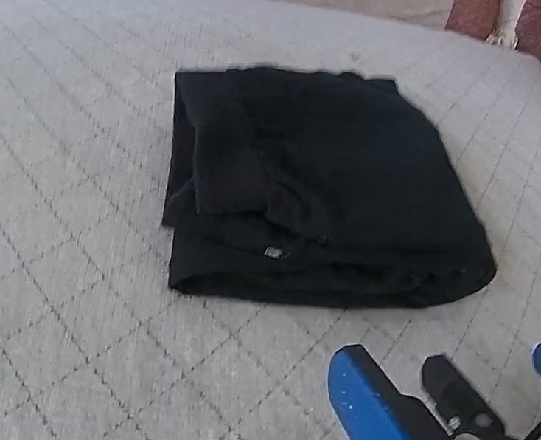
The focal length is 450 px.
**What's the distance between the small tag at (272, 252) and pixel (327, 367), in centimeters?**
~6.7 cm.

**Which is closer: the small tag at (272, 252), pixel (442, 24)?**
The small tag at (272, 252).

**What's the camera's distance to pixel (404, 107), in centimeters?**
~32.0 cm.

